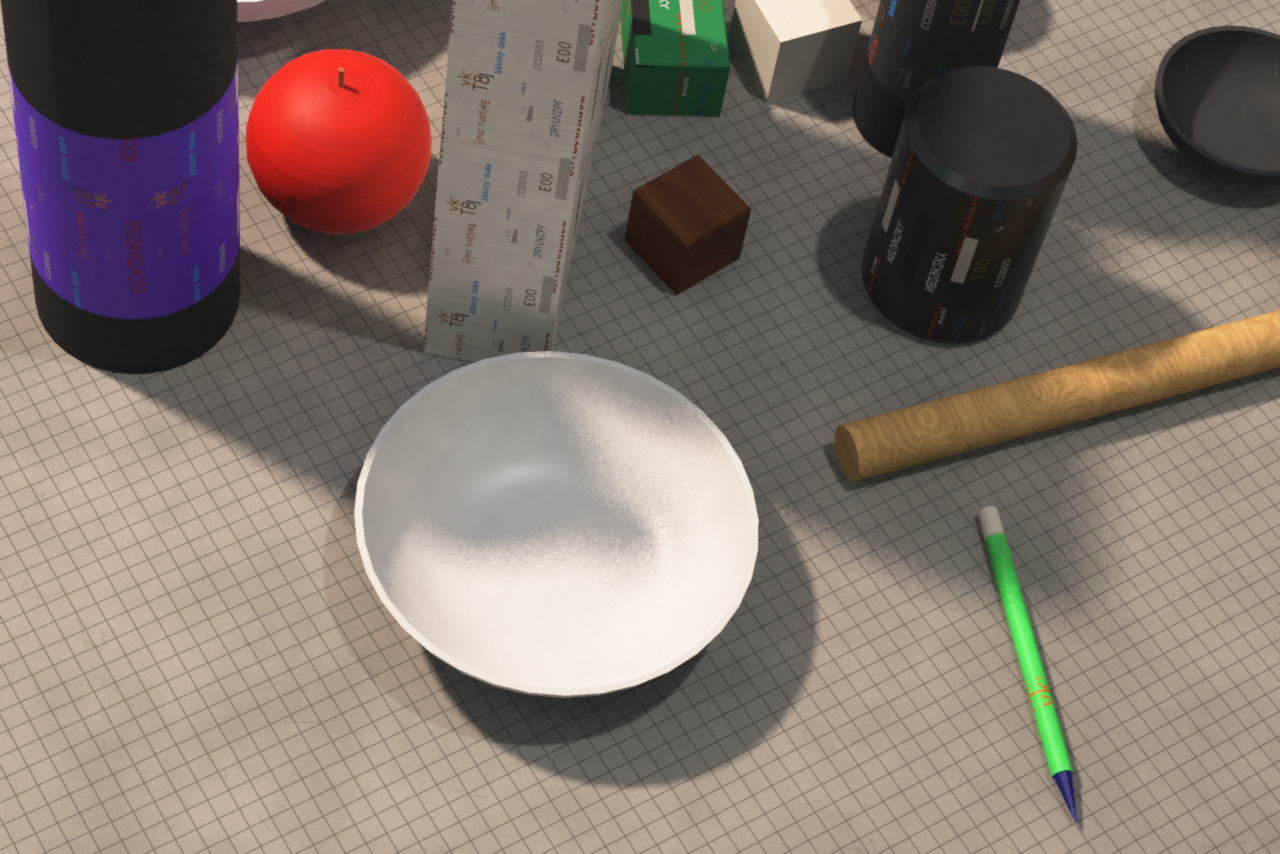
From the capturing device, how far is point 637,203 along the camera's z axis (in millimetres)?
1197

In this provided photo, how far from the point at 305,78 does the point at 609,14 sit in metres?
0.154

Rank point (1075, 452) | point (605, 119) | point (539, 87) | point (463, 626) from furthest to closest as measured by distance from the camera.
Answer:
point (605, 119) > point (1075, 452) > point (463, 626) > point (539, 87)

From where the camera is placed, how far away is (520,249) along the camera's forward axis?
3.635 feet

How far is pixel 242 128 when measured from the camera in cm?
123.6

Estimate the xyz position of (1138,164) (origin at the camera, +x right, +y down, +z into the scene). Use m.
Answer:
(0.237, -0.125, 1.287)

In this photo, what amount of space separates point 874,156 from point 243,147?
293 mm

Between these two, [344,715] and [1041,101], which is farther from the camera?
[1041,101]

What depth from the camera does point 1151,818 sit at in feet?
3.578

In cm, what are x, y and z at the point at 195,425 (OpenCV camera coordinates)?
(-18.8, -0.1, 114.3)

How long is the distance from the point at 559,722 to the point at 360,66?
300mm

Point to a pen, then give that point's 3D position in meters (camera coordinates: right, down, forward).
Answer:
(1028, 654), at (0.160, 0.094, 1.117)

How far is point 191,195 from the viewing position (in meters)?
1.071

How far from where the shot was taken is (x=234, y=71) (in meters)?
1.050

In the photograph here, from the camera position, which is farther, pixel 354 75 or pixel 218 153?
pixel 354 75

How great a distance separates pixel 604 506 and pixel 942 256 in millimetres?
181

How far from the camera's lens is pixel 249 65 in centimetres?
125.8

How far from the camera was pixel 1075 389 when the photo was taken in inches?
46.32
